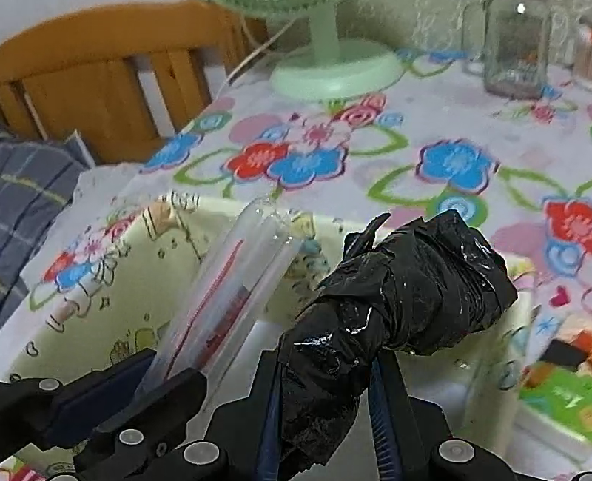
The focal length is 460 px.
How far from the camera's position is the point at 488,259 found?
140mm

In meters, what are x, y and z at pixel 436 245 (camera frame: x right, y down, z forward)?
(0.044, 0.001, 0.137)

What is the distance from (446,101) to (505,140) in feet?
0.33

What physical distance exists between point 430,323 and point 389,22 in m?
0.59

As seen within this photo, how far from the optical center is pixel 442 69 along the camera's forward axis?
1.767 ft

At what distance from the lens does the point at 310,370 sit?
11.0 centimetres

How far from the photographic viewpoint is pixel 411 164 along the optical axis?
39.5cm

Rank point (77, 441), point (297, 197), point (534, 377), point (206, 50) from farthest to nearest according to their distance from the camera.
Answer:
point (206, 50), point (297, 197), point (534, 377), point (77, 441)

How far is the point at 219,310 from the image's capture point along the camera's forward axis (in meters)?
0.15

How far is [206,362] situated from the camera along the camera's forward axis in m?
0.16

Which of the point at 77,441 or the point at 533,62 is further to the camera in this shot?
the point at 533,62

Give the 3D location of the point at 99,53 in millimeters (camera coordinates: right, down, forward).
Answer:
(-390, -366, 785)

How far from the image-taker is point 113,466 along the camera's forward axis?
0.10 meters

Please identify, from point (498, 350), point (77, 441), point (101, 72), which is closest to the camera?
point (77, 441)

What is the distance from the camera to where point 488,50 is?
44.2 cm

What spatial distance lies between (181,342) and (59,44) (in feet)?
2.98

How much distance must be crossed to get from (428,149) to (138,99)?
0.66 m

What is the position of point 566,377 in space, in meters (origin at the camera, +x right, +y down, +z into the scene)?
(0.138, 0.070, 0.197)

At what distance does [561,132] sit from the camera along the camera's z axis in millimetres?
398

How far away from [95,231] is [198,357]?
296 mm

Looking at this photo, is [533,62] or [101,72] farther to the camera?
[101,72]

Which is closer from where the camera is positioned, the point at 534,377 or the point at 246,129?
the point at 534,377

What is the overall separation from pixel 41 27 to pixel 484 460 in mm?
1048
